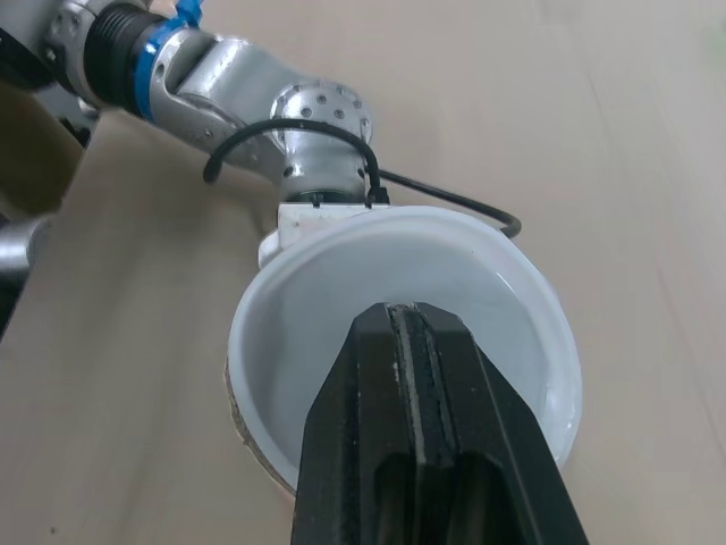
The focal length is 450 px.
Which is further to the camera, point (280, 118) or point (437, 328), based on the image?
point (280, 118)

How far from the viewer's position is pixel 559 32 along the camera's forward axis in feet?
1.298

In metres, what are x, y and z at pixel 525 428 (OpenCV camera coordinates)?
(0.022, 0.022, 0.062)

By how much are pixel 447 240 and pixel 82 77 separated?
25.1 cm

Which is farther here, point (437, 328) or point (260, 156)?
point (260, 156)

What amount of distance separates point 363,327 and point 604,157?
31.6 cm

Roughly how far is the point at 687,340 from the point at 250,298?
0.265 m

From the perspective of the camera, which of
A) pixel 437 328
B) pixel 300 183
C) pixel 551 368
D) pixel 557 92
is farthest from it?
pixel 557 92

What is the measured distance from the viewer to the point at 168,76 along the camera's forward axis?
0.758 feet

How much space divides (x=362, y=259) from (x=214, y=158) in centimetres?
16.2

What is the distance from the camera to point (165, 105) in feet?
0.775

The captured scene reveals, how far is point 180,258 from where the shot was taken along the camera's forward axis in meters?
0.262

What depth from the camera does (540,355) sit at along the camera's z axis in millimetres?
98

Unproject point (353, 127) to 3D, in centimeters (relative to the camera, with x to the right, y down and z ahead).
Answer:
(-0.6, -7.7, 23.2)

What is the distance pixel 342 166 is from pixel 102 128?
198 millimetres

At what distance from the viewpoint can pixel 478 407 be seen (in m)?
0.062

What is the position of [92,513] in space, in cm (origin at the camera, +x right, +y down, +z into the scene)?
(-12.1, 10.6, 19.5)

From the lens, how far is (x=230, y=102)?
0.231 metres

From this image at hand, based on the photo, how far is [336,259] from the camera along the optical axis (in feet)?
0.340

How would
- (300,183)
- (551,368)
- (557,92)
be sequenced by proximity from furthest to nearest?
(557,92), (300,183), (551,368)

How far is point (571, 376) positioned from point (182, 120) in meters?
0.230

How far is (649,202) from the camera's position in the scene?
0.990 ft

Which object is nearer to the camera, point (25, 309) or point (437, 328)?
point (437, 328)
